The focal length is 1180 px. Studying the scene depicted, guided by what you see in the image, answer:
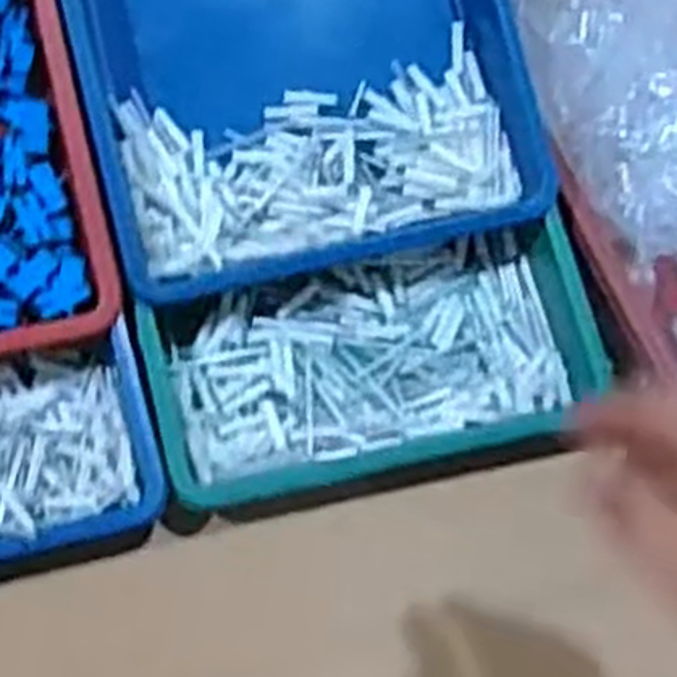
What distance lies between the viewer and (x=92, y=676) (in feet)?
1.95

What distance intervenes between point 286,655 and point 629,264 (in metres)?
0.28

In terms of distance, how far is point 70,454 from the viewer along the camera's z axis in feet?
2.02

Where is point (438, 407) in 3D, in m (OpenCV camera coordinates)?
(0.051, 0.036, 0.644)

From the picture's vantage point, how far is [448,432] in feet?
2.10

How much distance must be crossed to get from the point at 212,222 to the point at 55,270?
88 millimetres

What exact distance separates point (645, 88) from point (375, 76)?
151mm

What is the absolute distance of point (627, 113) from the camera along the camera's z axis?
67.9cm

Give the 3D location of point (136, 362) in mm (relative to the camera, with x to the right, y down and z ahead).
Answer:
(-106, 13, 610)

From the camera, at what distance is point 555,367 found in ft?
2.14

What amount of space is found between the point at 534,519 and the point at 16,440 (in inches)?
10.65

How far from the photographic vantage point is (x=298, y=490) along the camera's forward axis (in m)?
0.63

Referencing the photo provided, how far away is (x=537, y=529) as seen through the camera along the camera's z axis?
0.62 meters

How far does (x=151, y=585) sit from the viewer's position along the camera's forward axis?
0.61 meters

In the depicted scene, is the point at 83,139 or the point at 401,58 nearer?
the point at 83,139

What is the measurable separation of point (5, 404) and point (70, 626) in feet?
0.39

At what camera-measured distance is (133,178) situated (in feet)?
2.05

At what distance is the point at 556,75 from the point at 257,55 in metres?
0.17

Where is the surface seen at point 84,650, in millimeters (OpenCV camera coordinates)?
(-130, 159, 597)
